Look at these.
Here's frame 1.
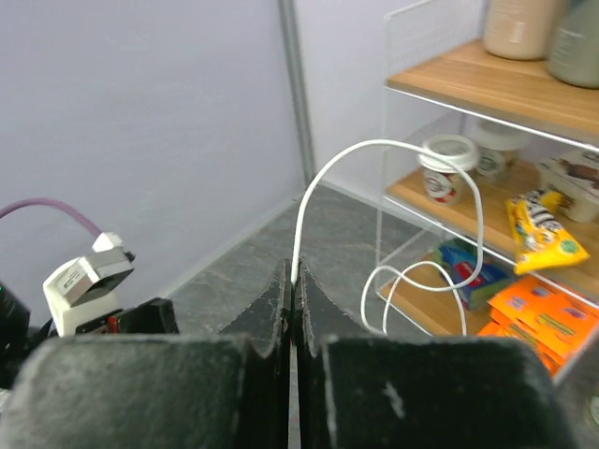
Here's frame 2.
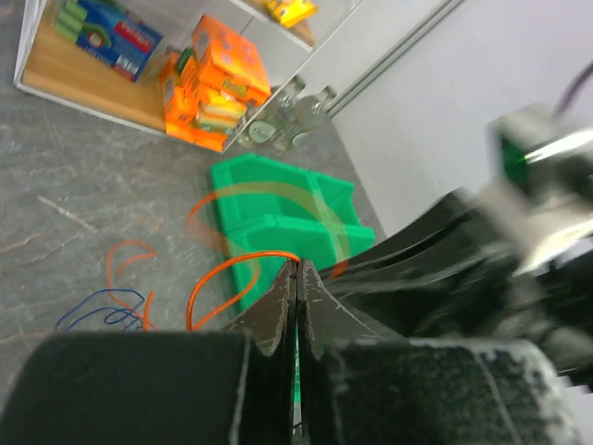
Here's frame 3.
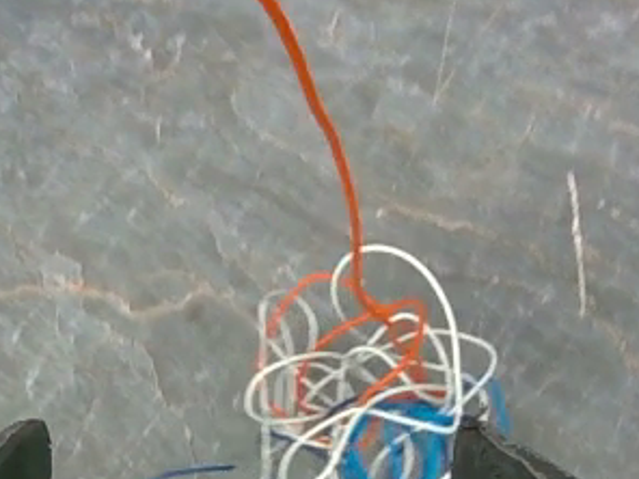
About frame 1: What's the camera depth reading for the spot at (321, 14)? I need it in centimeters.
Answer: 74.9
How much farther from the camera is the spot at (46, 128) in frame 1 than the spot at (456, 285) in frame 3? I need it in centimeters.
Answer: 18.4
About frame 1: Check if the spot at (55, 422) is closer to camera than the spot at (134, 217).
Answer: yes
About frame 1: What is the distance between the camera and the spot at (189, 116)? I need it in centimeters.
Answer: 73.1
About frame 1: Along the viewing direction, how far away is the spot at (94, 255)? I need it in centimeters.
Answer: 28.4
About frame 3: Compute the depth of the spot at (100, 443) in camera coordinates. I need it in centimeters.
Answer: 37.8
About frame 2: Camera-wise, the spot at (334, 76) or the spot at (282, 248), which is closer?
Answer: spot at (282, 248)
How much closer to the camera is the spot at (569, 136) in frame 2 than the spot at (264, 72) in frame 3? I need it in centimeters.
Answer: 29.7
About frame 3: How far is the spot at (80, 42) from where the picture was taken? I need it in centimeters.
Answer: 48.6
